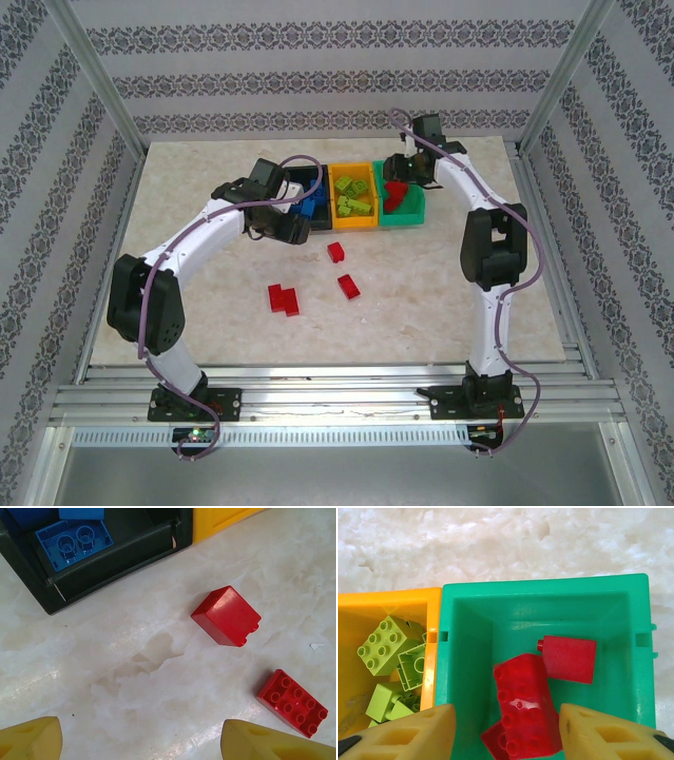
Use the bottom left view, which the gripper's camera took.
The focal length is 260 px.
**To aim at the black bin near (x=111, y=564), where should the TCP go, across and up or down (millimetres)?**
21 to the left, 40 up

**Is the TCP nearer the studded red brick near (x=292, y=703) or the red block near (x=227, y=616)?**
red block

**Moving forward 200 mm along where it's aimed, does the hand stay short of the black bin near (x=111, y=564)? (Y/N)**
N

